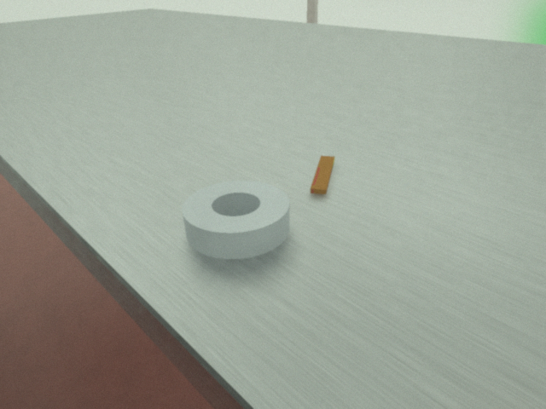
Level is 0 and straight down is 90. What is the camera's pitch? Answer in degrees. 29
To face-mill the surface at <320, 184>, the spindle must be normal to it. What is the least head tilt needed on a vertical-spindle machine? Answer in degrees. 0
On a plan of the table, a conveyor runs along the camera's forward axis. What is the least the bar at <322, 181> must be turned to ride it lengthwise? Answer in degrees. 14
